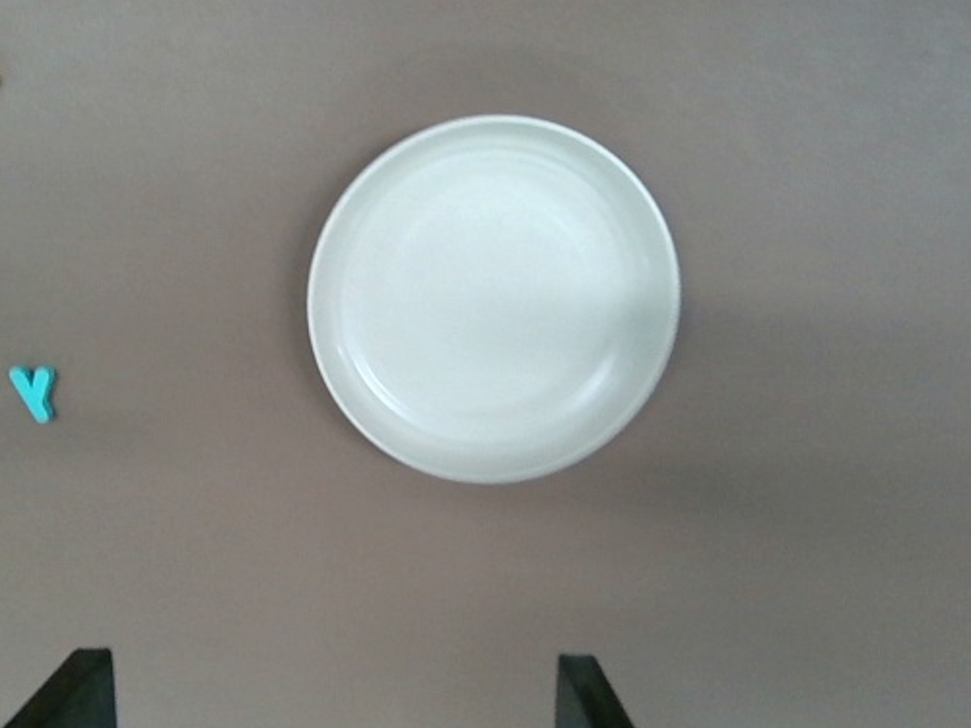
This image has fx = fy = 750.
In the direction the fingers point, how far is the beige plate at pixel 492,297 ahead of the jaws? Use centimetres.
=> approximately 26.6 centimeters
Operator question: is the beige plate at pixel 492,297 to the gripper's left in this view?
=> nope
